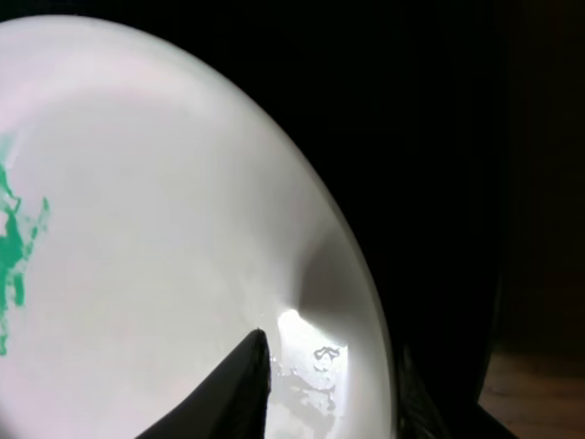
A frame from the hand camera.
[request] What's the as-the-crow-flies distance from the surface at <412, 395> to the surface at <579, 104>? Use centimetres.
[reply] 7.3 centimetres
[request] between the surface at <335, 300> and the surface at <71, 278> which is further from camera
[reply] the surface at <71, 278>
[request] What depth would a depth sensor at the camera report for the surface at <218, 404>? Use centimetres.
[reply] 6.2 centimetres
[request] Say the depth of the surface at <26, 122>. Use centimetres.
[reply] 13.9 centimetres
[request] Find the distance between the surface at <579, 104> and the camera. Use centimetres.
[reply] 8.3 centimetres
